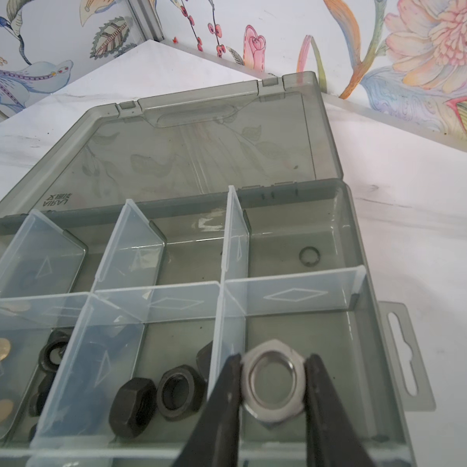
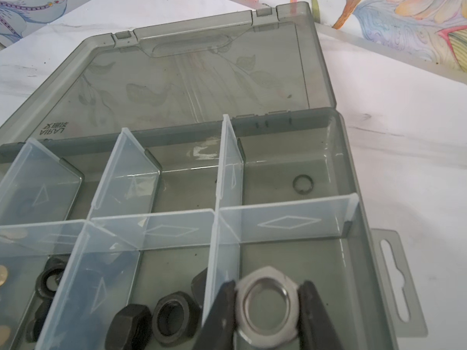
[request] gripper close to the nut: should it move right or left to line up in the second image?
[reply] left
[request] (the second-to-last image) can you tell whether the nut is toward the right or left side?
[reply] left
